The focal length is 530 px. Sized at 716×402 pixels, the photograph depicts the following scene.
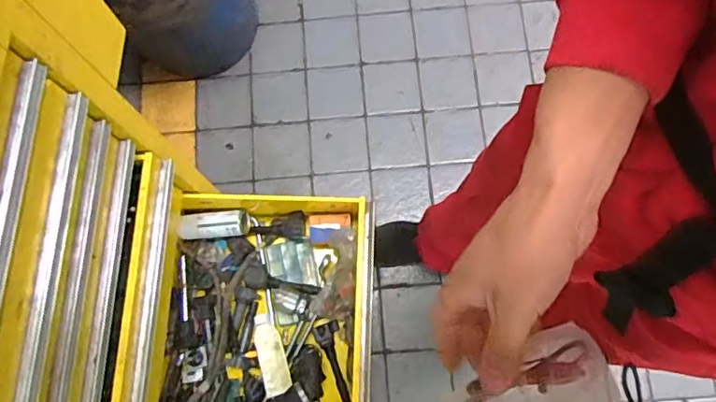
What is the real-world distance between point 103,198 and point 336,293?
1.656 feet

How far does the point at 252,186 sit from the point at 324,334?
0.51 metres

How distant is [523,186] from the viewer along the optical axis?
0.33 meters

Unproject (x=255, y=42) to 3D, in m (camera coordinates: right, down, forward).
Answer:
(-0.302, -0.467, 1.567)

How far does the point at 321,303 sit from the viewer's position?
3.565 feet

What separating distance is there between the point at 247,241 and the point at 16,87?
650 millimetres

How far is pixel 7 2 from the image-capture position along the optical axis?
1.620 ft

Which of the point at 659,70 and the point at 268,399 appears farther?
the point at 268,399

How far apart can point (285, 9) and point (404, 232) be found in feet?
2.50

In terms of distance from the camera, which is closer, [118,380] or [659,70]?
[659,70]

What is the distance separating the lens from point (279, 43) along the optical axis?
1567 mm

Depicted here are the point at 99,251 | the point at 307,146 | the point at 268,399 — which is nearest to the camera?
the point at 99,251

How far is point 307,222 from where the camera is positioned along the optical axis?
3.812ft

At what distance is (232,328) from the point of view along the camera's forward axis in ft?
3.68

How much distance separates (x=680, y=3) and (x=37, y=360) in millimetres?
657

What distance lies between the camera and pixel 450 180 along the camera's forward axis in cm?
145.9

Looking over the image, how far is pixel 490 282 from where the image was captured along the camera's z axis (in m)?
0.34

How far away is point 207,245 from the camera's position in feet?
3.82

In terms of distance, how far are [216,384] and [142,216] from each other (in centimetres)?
44.5

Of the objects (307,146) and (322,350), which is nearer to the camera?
(322,350)

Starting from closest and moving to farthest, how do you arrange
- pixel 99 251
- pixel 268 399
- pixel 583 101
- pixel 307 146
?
pixel 583 101
pixel 99 251
pixel 268 399
pixel 307 146

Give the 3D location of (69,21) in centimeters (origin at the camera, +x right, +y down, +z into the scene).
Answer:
(-33.5, -20.8, 61.8)

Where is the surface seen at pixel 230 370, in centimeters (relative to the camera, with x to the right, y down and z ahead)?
(-26.4, 35.1, 110.0)
